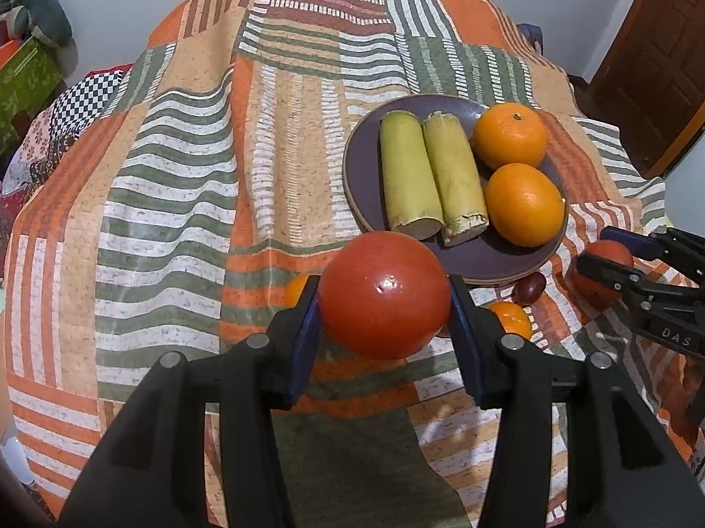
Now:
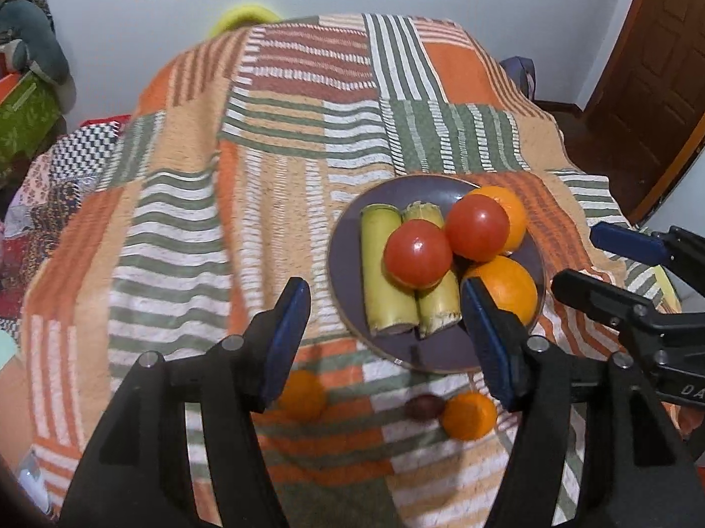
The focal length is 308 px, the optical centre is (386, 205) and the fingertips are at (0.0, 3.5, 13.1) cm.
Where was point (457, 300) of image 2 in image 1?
[483, 204]
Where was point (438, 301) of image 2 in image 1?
[464, 202]
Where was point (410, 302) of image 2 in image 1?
[435, 200]
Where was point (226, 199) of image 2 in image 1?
[239, 105]
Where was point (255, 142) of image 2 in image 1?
[271, 60]
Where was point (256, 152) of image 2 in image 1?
[271, 68]
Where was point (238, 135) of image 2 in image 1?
[253, 53]
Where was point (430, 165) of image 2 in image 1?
[445, 92]
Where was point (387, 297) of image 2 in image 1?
[410, 192]
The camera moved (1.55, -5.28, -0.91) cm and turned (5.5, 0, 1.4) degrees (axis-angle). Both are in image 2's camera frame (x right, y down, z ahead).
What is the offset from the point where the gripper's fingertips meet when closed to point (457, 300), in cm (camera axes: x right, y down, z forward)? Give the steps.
In image 1: (483, 204)
Lens distortion: too large to triangulate
Depth by eye: about 21.5 cm
Right of the camera: about 5.2 cm
Down from the camera: about 7.1 cm
Offset = (right, down, depth) - fingertips = (5.2, 7.1, 21.5) - (0.0, 3.5, 13.1) = (5.2, 3.6, 8.4) cm
Would closing now pinch that exact spot? no
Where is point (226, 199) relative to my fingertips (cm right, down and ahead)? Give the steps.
In image 1: (239, 105)
Lens distortion: too large to triangulate
Depth by eye: about 24.3 cm
Right of the camera: about -14.0 cm
Down from the camera: about -0.5 cm
Offset = (right, down, depth) - fingertips = (-14.0, -0.5, 24.3) - (0.0, 3.5, 13.1) = (-14.0, -4.0, 11.2) cm
Would closing now pinch that exact spot? no
